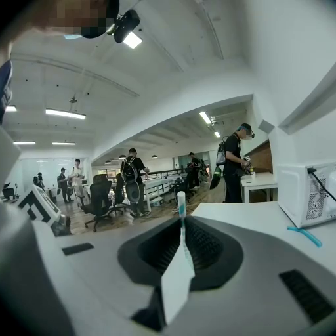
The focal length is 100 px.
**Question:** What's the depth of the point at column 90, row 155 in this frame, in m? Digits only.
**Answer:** 4.834

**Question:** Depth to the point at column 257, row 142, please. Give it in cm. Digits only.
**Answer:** 196.3

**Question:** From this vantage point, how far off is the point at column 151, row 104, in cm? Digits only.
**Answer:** 232.3

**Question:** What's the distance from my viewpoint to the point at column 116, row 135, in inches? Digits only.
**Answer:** 134.2

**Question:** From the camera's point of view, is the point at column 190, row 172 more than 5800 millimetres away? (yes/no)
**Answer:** no

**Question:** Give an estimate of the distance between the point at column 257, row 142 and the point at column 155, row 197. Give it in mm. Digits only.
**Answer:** 3393

